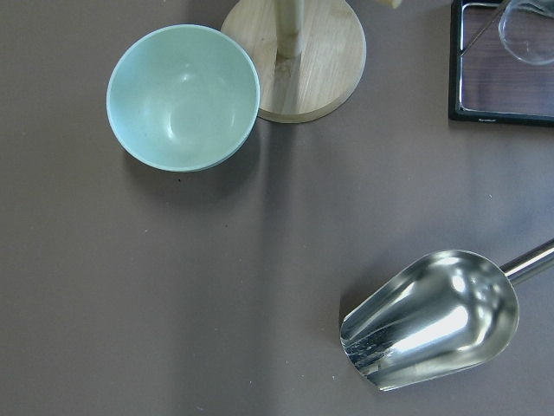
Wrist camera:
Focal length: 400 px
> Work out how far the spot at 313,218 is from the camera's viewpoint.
I'd estimate 41.7 cm.
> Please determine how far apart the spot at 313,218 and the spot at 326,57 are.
My estimate is 18.1 cm.
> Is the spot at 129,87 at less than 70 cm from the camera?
Yes
